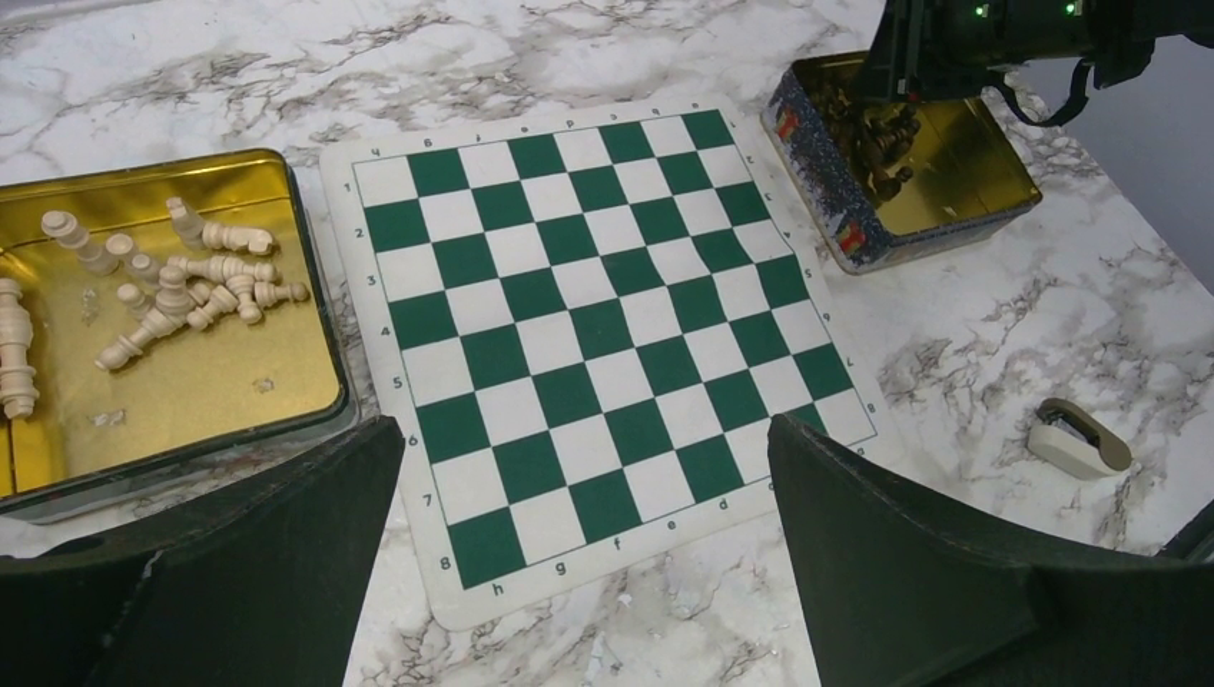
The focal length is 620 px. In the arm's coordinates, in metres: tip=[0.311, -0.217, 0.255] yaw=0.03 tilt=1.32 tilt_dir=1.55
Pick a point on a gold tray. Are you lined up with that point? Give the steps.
Gold tray: pixel (225, 385)
Where the gripper would land, going straight down: (516, 554)
Error right in the image ≈ -0.174 m
Error up in the image ≈ 0.089 m
Image right, in the arm's axes = (cos(yaw), sin(yaw)) = (cos(0.03), sin(0.03)) = (1.000, 0.030)
Image up, in the arm's axes = (-sin(yaw), cos(yaw)) = (-0.030, 1.000)
Move = error right * image right + error up * image up = -0.174 * (1.000, 0.030) + 0.089 * (-0.030, 1.000) = (-0.177, 0.084) m
Target = tip + move = (0.311, -0.217) + (-0.177, 0.084) = (0.134, -0.133) m
Distance to move = sqrt((-0.177)^2 + 0.084^2) = 0.196 m
Lined up (within 0.02 m)? 0.196 >= 0.02, so no
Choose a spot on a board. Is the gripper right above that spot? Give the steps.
Board: pixel (591, 299)
Where the gripper would land, going straight down: (516, 554)
Error right in the image ≈ 0.042 m
Error up in the image ≈ 0.169 m
Image right, in the arm's axes = (cos(yaw), sin(yaw)) = (cos(0.03), sin(0.03)) = (1.000, 0.030)
Image up, in the arm's axes = (-sin(yaw), cos(yaw)) = (-0.030, 1.000)
Move = error right * image right + error up * image up = 0.042 * (1.000, 0.030) + 0.169 * (-0.030, 1.000) = (0.037, 0.170) m
Target = tip + move = (0.311, -0.217) + (0.037, 0.170) = (0.348, -0.047) m
Distance to move = sqrt(0.037^2 + 0.170^2) = 0.174 m
Lined up (within 0.02 m)? 0.174 >= 0.02, so no
